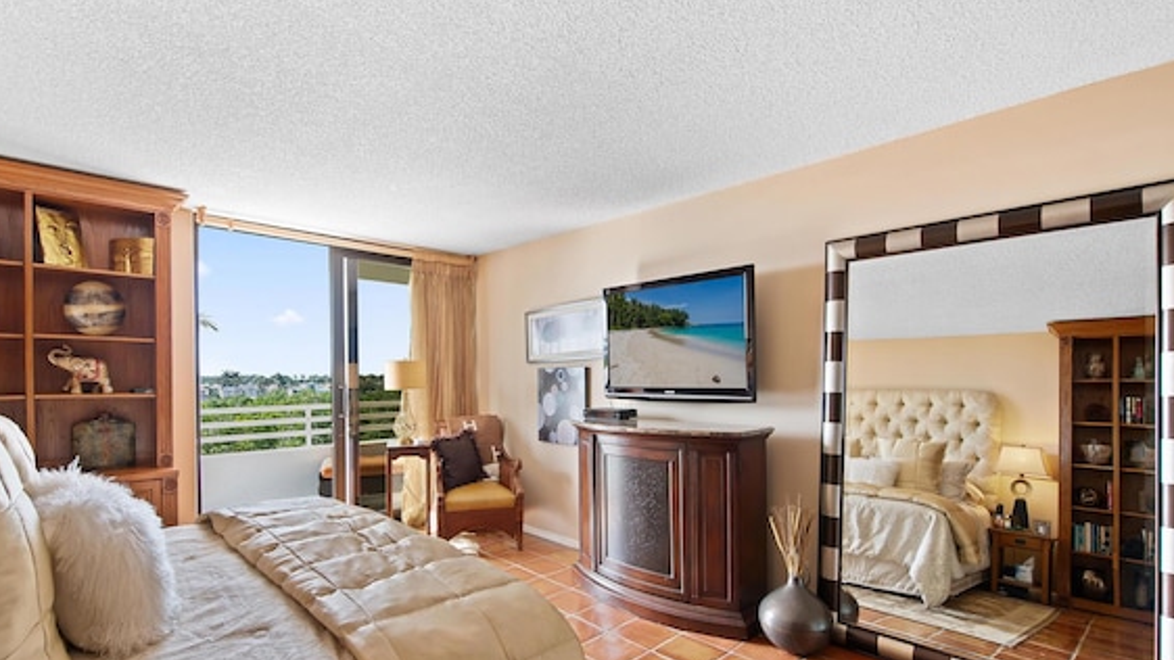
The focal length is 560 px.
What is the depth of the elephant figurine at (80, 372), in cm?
312.5
